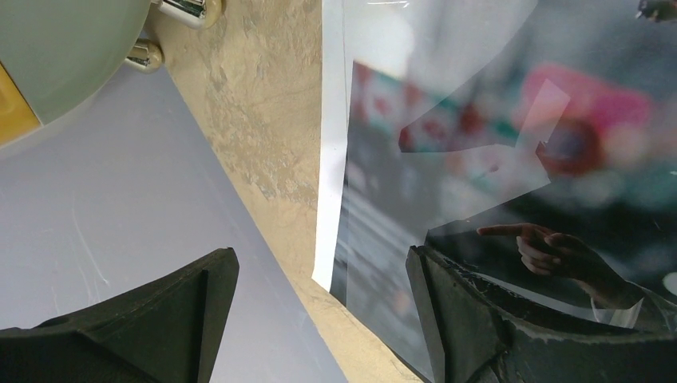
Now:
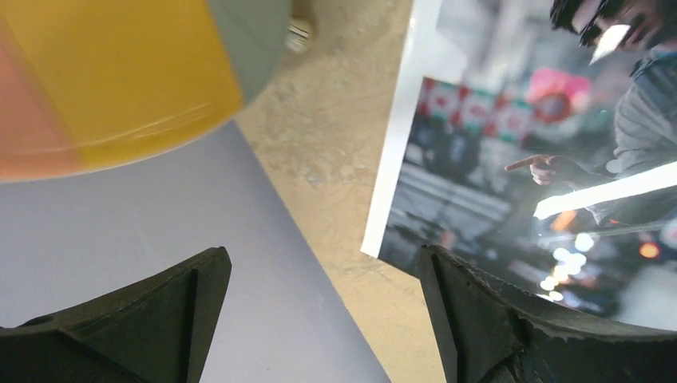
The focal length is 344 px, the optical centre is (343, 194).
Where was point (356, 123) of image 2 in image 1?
[290, 127]
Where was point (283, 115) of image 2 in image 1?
[223, 107]
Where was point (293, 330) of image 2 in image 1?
[260, 351]
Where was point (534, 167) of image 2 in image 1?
[524, 242]
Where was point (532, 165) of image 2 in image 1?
[521, 238]
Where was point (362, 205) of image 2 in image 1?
[313, 232]
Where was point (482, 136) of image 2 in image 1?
[443, 173]
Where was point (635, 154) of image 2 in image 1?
out of view
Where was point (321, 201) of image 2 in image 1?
[276, 216]
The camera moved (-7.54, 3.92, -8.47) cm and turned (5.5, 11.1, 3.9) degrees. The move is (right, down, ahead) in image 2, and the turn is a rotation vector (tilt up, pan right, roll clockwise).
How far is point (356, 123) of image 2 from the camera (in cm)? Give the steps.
In image 1: (290, 127)
Lens distortion: small
With the camera's turn undone = (290, 127) rotated by (-5.5, -11.1, -3.9) degrees = (216, 164)
Parallax in x = 216 - 356 = -140 px
Pixels from centre = 216 - 343 = -127 px
Depth = (focal length * move right - pixels from centre * move ahead) / parallax = (344 * (-7.54) - (-127) * (-8.47)) / (-140) = (-2593.76 - 1075.69) / (-140) = -3669.45 / (-140) = 26.2 cm
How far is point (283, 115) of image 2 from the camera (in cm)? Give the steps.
In image 1: (223, 107)
Lens distortion: small
With the camera's turn undone = (223, 107) rotated by (-5.5, -11.1, -3.9) degrees = (140, 146)
Parallax in x = 140 - 283 = -143 px
Pixels from centre = 140 - 343 = -203 px
Depth = (focal length * move right - pixels from centre * move ahead) / parallax = (344 * (-7.54) - (-203) * (-8.47)) / (-143) = (-2593.76 - 1719.41) / (-143) = -4313.17 / (-143) = 30.2 cm
